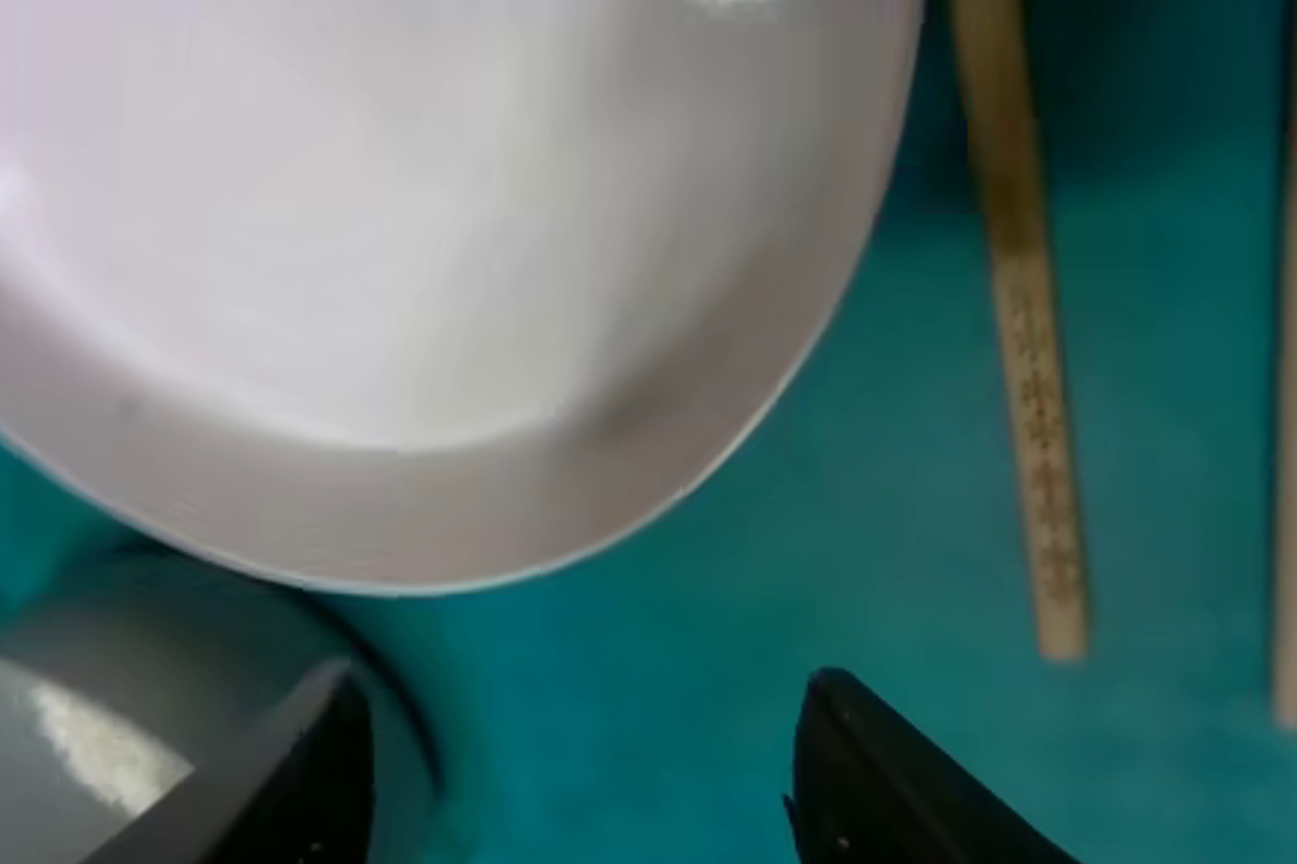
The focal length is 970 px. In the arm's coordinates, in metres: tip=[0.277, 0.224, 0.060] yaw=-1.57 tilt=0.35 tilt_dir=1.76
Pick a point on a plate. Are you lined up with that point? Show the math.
Plate: pixel (327, 155)
Spot straight below the gripper: (690, 472)
Gap right in the picture: about -0.064 m
Gap up in the picture: about 0.034 m
Picture right, in the arm's axes = (cos(yaw), sin(yaw)) = (cos(-1.57), sin(-1.57)) = (0.001, -1.000)
Picture up, in the arm's axes = (-sin(yaw), cos(yaw)) = (1.000, 0.001)
Move = gap right * picture right + gap up * picture up = -0.064 * (0.001, -1.000) + 0.034 * (1.000, 0.001) = (0.034, 0.064) m
Goal = tip + move = (0.277, 0.224) + (0.034, 0.064) = (0.311, 0.288) m
Length of the move = sqrt(0.034^2 + 0.064^2) = 0.072 m
Lined up (within 0.02 m)? 0.072 >= 0.02, so no
